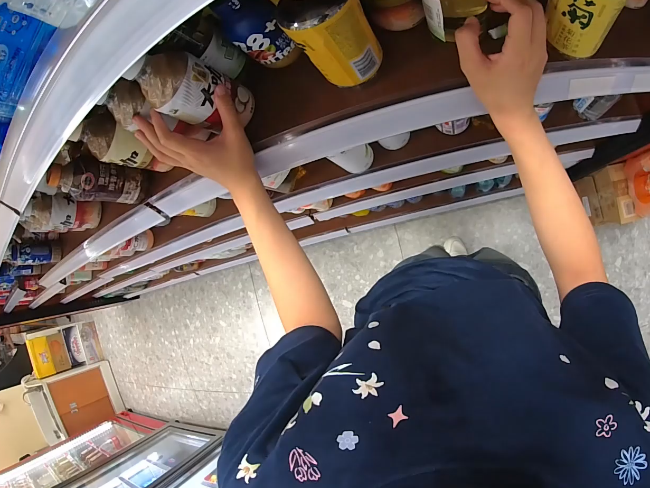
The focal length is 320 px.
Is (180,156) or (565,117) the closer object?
(180,156)

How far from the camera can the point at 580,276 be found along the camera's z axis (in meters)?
0.273

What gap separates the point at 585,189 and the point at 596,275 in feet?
3.151

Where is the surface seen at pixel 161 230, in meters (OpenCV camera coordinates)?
(-0.540, -0.043, 0.959)

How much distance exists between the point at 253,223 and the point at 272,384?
0.185 meters

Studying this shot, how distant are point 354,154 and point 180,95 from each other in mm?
347

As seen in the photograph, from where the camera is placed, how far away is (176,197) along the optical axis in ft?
1.551

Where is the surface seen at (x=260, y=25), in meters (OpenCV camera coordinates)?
(-0.079, -0.221, 0.275)

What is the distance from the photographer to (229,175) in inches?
13.88

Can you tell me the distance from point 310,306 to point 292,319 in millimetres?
30

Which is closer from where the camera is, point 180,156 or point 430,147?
point 180,156

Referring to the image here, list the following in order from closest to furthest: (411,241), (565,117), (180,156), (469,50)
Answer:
(469,50)
(180,156)
(565,117)
(411,241)

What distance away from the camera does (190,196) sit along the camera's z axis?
1.551 feet

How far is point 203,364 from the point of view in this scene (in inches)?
87.88

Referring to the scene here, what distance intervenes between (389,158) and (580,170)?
2.747ft

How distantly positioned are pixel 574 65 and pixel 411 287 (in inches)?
13.82

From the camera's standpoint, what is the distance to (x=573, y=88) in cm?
24.6

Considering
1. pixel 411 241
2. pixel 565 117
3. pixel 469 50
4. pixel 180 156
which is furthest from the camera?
pixel 411 241

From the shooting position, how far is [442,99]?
300 millimetres

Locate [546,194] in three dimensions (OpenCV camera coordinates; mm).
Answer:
(225, -53, 273)

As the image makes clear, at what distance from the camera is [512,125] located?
0.254 metres

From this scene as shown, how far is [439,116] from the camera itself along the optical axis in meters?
0.310

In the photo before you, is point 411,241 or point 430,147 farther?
point 411,241
